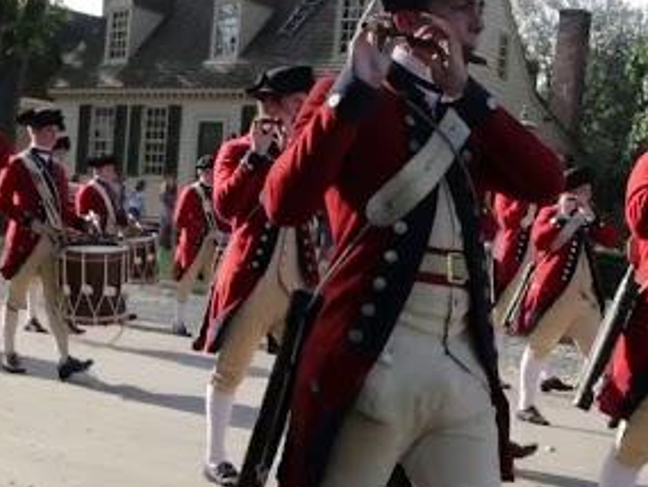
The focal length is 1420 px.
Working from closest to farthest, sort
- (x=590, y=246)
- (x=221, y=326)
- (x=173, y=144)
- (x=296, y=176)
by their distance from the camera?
1. (x=296, y=176)
2. (x=221, y=326)
3. (x=590, y=246)
4. (x=173, y=144)

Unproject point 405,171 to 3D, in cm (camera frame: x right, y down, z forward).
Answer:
(22, -20, 391)

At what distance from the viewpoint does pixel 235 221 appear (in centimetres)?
828

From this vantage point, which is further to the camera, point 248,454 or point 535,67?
point 535,67

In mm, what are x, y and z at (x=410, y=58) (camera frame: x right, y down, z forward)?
(247, -527, 4060)

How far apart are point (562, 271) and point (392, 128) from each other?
6708 mm

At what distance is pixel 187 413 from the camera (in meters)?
10.8

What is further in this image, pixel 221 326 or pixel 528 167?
pixel 221 326

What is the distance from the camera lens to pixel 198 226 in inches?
634

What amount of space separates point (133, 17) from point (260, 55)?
5.27 m

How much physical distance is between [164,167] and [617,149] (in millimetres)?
13506

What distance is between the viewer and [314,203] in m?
3.94

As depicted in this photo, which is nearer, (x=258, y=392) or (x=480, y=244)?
(x=480, y=244)

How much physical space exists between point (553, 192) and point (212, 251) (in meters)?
12.5

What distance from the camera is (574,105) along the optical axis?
41.3 metres

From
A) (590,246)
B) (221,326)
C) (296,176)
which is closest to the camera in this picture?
(296,176)

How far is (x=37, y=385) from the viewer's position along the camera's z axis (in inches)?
459

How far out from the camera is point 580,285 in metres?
10.4

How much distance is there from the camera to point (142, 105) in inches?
1675

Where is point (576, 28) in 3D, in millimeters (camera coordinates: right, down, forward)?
(7274, -6200, 40846)

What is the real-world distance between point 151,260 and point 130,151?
30136 millimetres

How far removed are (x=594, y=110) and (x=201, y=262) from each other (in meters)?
30.2

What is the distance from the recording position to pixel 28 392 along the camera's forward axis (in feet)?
36.9
